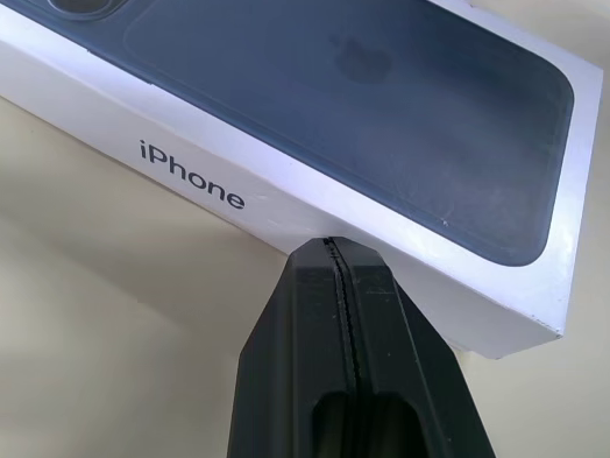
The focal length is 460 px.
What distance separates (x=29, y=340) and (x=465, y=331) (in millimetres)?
98

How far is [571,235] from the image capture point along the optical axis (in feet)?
0.336

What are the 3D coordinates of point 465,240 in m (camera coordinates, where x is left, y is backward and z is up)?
(-0.032, -0.095, -0.002)

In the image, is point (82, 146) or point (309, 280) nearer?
point (309, 280)

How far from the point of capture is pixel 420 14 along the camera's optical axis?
126mm

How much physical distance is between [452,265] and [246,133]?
4.9 cm

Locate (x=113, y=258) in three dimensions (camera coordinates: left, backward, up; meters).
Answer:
(0.048, -0.113, -0.007)

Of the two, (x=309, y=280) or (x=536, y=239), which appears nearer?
(x=309, y=280)

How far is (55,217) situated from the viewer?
113 millimetres

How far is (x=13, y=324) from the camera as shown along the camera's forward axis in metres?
0.102

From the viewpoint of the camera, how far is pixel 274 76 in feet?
0.333

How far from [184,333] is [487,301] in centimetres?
6.8

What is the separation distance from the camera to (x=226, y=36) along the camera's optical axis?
0.104 m

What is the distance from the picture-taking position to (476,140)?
108 millimetres

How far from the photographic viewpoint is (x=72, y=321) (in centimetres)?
10.5

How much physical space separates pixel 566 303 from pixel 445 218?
1.14 inches

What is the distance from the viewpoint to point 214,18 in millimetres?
105

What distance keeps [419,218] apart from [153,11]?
7.6 centimetres

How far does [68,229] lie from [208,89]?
52 mm

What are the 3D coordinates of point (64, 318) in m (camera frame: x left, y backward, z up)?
(0.056, -0.105, -0.021)

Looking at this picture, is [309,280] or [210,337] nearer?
[309,280]
